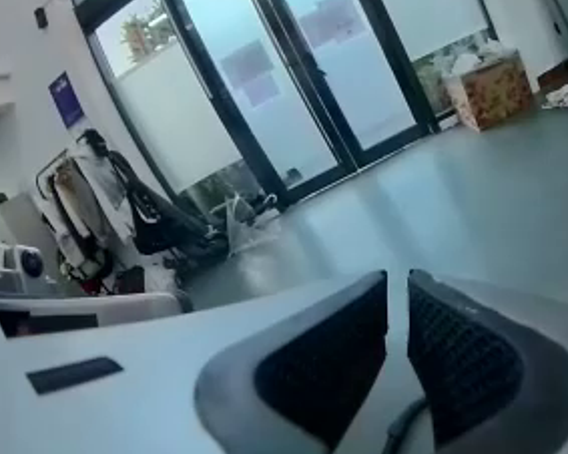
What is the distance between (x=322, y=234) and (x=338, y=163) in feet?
2.795

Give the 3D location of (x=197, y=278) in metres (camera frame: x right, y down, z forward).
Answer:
(-0.753, 0.454, 2.908)

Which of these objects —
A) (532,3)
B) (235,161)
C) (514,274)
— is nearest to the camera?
(514,274)

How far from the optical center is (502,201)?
50.94 inches

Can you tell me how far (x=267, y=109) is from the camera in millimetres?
2661

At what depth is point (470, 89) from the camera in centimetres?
182.0

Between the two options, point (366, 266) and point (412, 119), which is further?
point (412, 119)

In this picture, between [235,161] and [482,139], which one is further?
[235,161]

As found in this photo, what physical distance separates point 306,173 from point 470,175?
1.587 meters

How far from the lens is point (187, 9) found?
2.349 metres

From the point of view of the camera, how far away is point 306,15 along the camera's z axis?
219.2 centimetres

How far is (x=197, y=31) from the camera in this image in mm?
2428

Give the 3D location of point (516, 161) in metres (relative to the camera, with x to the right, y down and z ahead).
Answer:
(1.344, -0.312, 1.424)

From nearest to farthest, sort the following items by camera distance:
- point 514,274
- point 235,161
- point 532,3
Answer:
point 514,274, point 532,3, point 235,161

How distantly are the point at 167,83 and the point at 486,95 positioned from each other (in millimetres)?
2819

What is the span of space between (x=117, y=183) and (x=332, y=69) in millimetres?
2065

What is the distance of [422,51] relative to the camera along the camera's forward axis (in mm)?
2159

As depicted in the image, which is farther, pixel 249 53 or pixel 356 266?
pixel 249 53

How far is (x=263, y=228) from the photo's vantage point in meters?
2.963

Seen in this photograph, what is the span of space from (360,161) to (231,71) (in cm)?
142.2

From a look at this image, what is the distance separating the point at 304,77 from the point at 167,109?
1.334m

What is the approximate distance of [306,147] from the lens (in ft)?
9.103

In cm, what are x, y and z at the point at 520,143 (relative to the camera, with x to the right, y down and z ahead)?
(150.2, -46.1, 152.2)
